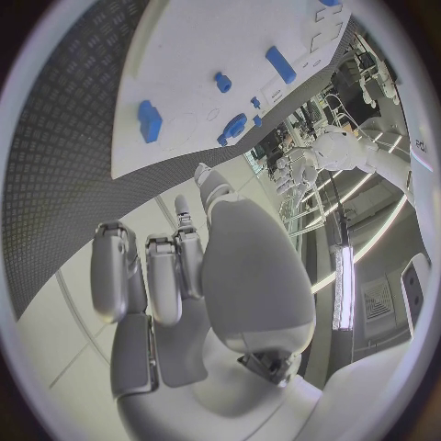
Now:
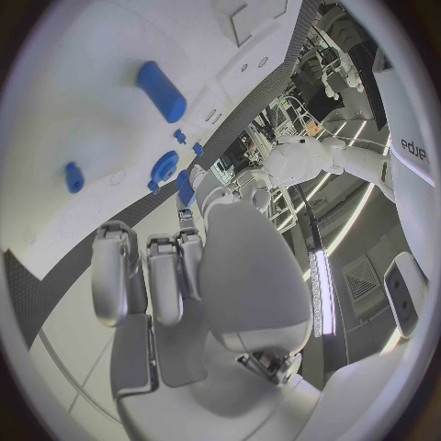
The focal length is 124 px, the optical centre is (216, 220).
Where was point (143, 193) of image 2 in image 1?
[211, 145]
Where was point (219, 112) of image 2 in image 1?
[281, 93]
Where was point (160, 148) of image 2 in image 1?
[240, 106]
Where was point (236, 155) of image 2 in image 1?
[270, 146]
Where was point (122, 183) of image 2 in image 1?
[210, 122]
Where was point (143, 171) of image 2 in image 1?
[223, 120]
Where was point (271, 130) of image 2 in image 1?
[310, 124]
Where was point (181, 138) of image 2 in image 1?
[256, 104]
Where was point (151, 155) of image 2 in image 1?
[234, 109]
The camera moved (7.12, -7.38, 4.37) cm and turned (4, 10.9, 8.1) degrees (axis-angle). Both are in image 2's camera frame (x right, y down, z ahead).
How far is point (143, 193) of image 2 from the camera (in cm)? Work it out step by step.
Same point in image 1: (211, 145)
Lens distortion: too large to triangulate
Depth ≈ 24.1 cm
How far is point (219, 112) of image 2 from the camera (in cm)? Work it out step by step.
Same point in image 1: (281, 93)
Lens distortion: too large to triangulate
Depth ≈ 21.4 cm
